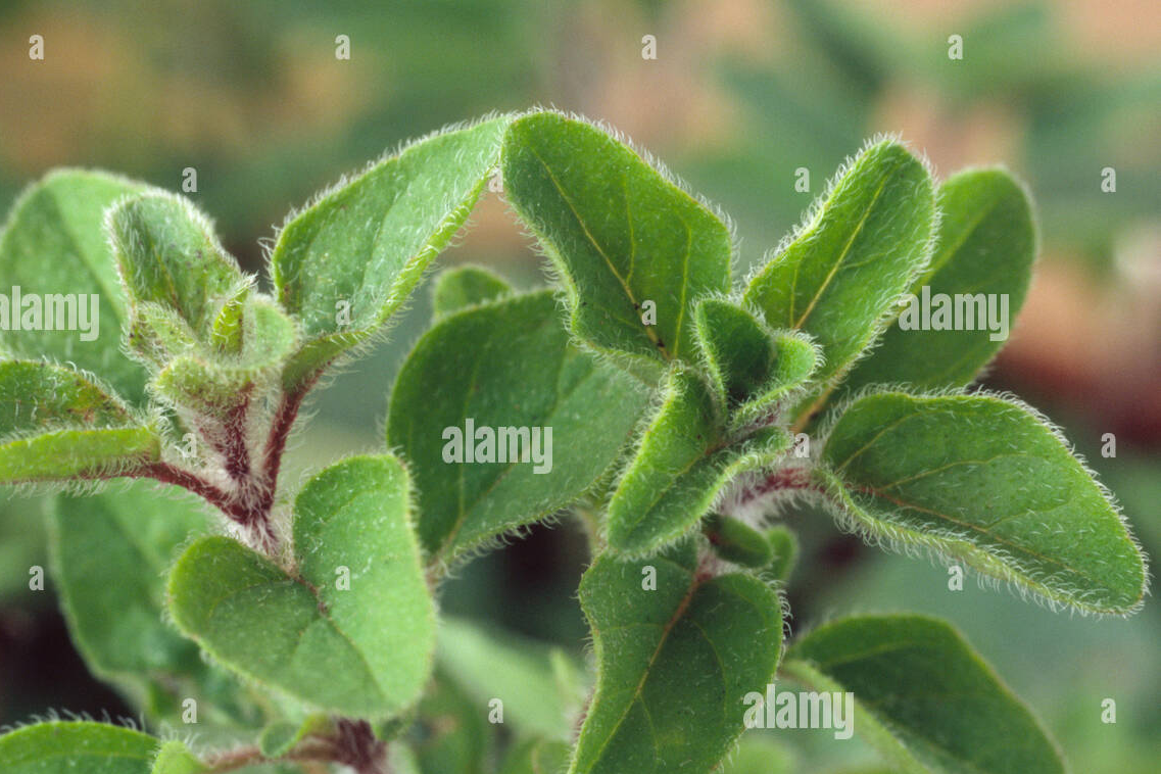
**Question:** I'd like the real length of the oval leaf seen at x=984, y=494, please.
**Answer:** 1.8 cm

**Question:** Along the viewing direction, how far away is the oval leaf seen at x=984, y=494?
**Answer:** 9.9 cm

